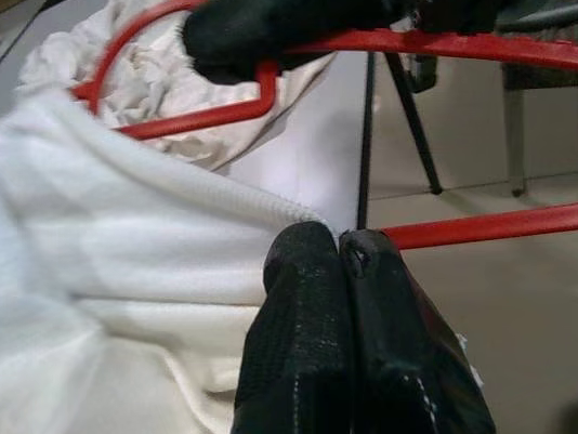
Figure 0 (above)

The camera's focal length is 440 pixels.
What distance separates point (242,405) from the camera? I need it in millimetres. 58 mm
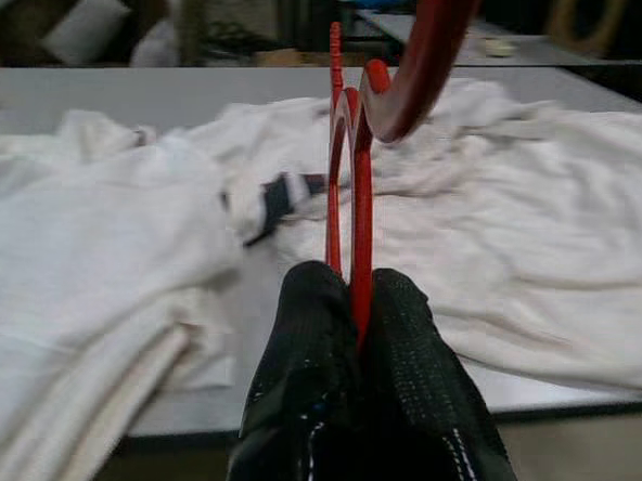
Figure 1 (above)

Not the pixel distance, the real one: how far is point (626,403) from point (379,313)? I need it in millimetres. 236 mm
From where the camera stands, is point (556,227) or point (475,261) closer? point (475,261)
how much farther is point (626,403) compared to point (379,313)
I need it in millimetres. 162 mm
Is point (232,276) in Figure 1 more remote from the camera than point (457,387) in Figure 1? yes
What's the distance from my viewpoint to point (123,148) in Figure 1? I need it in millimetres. 389 mm
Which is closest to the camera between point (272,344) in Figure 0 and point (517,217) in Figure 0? point (272,344) in Figure 0
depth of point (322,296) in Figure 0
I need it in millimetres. 67 mm
